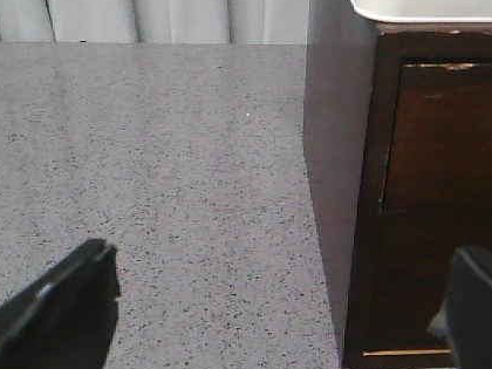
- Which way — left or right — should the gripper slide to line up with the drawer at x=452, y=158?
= right
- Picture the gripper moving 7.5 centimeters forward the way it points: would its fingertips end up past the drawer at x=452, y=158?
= no
